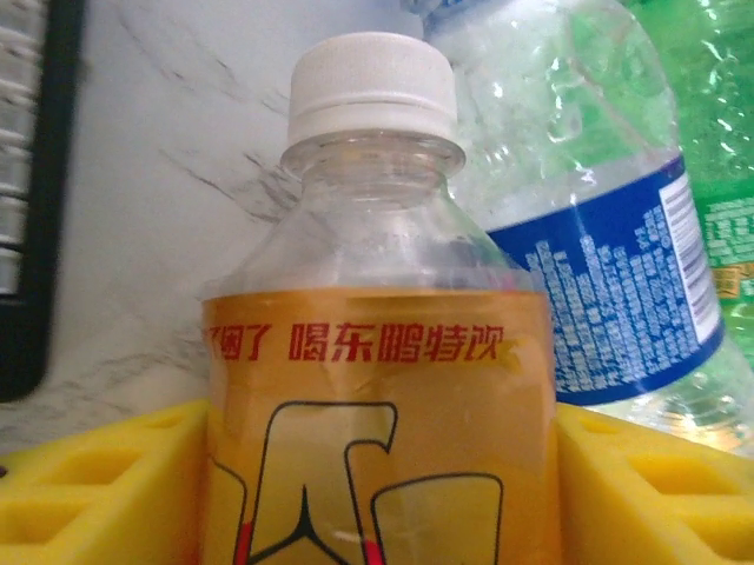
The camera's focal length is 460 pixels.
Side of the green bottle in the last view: right.
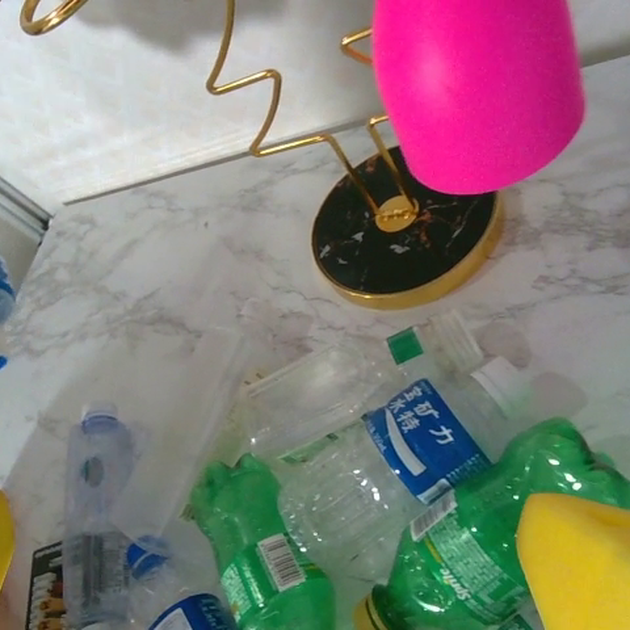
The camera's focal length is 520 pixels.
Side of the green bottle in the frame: right.
